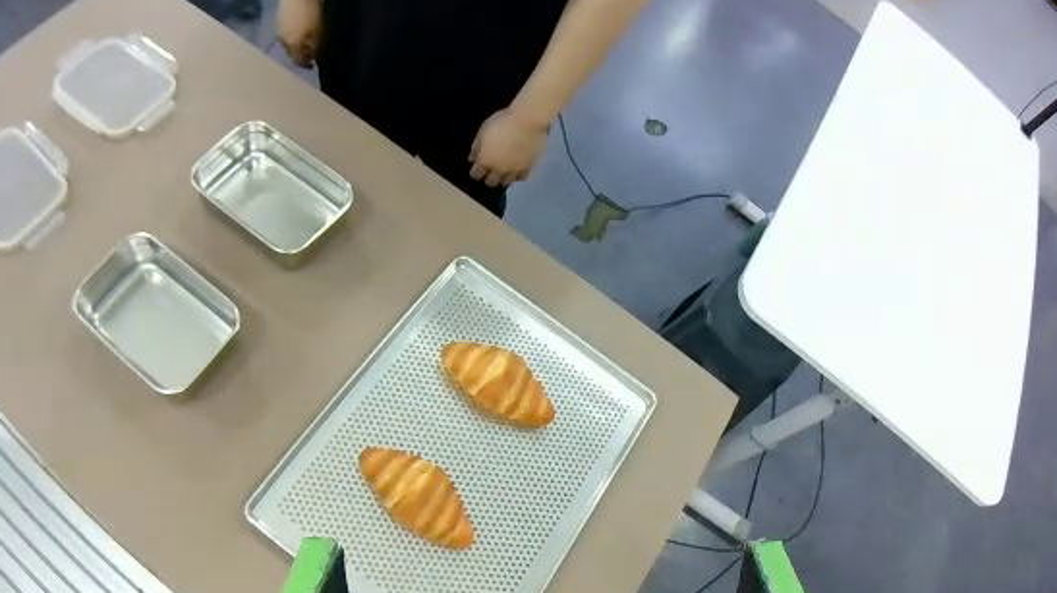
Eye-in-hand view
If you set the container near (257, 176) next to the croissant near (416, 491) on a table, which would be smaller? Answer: The croissant
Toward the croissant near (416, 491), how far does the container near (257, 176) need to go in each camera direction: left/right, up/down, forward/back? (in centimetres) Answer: 23.8 cm right; 36.5 cm down; 13.6 cm back
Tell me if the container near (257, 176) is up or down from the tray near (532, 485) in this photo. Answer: Up
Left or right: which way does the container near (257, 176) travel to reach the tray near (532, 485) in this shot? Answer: Right
